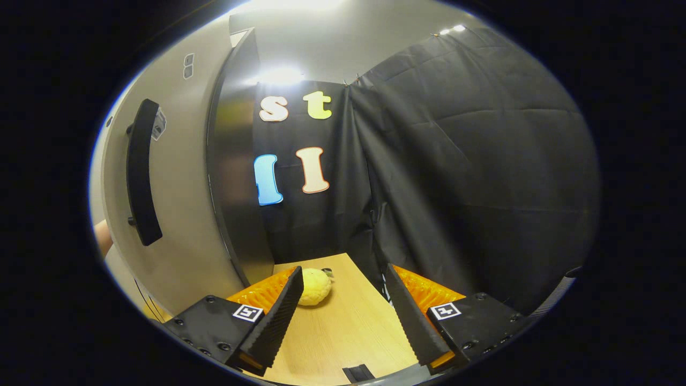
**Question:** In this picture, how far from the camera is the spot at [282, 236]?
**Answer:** About 871 mm from the camera.

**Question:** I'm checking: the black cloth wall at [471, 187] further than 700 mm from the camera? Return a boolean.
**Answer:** False

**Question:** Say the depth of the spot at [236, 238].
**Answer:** Approximately 308 mm.

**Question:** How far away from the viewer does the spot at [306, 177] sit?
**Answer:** 951 mm or so.

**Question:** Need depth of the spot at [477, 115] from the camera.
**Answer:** It's about 380 mm away.

